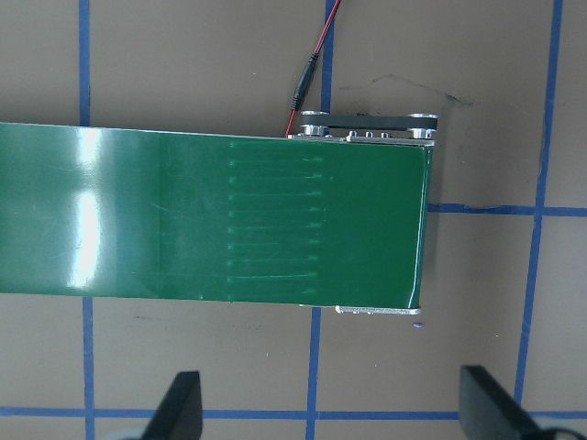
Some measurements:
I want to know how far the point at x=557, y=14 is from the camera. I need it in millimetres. 436 millimetres
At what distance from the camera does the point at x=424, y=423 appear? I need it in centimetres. 48.7 centimetres
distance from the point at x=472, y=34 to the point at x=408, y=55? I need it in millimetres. 70 millimetres
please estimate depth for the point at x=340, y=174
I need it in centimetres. 37.8 centimetres
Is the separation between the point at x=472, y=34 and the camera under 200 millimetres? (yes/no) no
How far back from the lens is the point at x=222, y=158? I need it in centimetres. 37.1 centimetres
